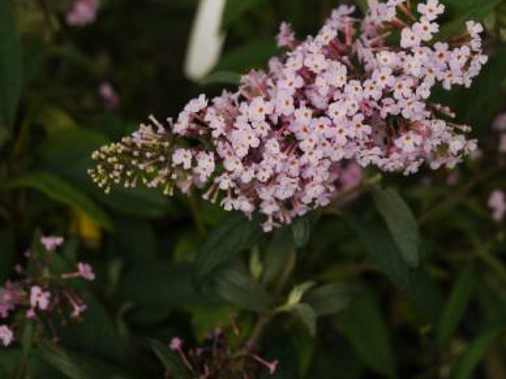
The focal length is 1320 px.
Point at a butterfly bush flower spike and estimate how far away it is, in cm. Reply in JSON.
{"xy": [314, 115], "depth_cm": 44.8}
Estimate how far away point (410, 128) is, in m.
0.451
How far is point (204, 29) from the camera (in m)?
0.658
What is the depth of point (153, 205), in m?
0.560
